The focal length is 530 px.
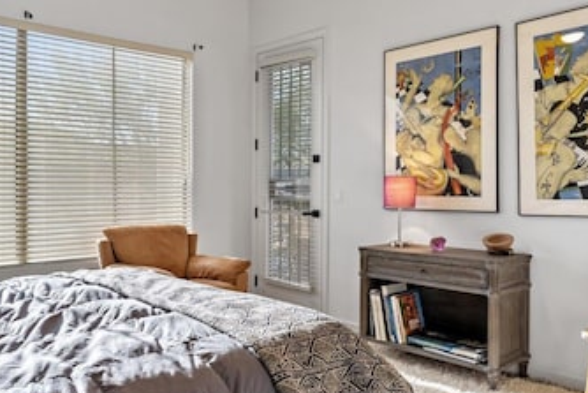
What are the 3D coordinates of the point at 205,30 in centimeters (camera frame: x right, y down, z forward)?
(-82, -151, 473)

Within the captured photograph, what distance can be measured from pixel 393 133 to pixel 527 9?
1.13 meters

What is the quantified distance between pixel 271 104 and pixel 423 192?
67.4 inches

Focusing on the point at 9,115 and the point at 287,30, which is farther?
the point at 287,30

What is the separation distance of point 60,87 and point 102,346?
2.92 metres

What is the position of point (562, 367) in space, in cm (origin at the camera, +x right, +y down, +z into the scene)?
(150, 97, 338)

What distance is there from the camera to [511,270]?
3.33m

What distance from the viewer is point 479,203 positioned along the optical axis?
3.64m

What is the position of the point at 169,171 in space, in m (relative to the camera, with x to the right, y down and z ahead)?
(-1.09, -0.22, 4.53)

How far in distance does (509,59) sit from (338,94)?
130cm

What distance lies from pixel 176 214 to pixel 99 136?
0.98 m

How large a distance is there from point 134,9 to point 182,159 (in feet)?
4.34

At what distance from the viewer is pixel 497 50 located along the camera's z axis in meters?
3.56

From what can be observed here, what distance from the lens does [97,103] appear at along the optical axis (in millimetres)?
4023

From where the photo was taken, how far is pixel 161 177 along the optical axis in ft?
14.6

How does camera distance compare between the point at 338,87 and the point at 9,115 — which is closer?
the point at 9,115

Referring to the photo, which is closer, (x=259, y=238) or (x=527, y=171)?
(x=527, y=171)

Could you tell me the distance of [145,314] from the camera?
1.82 metres

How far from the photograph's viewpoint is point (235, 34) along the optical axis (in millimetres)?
4987

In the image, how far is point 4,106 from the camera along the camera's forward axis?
3.48 m

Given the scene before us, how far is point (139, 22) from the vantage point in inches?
167
